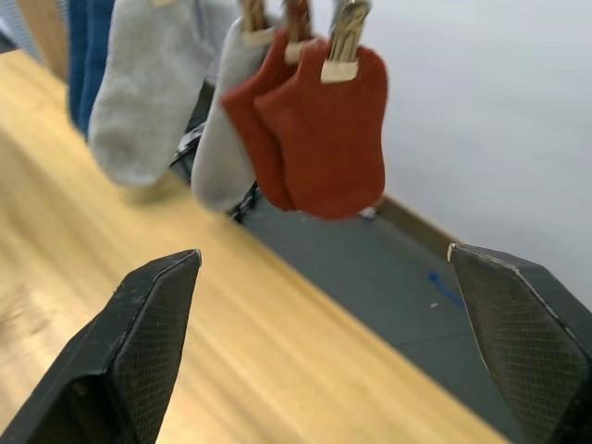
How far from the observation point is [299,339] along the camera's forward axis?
0.323 meters

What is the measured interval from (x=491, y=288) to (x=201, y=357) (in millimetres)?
275

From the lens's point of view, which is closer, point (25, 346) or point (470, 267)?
point (470, 267)

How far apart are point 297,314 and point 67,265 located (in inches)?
8.93

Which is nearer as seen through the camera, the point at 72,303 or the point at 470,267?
the point at 470,267

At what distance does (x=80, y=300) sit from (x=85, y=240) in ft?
0.223

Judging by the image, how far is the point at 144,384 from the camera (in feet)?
0.217

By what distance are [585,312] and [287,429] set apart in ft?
0.862

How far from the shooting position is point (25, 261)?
34.6cm

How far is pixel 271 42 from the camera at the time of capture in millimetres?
218

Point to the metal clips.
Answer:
[341,32]

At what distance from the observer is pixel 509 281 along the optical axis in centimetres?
7.6

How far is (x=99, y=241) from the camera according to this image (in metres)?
0.363

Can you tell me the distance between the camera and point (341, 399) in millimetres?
294

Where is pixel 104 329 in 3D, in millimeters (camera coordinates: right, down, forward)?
(-34, 19, 63)

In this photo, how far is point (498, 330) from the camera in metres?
0.081

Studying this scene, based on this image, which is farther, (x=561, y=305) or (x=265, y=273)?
(x=265, y=273)

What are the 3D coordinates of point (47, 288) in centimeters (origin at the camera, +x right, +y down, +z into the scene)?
(-22.9, 6.3, 33.0)
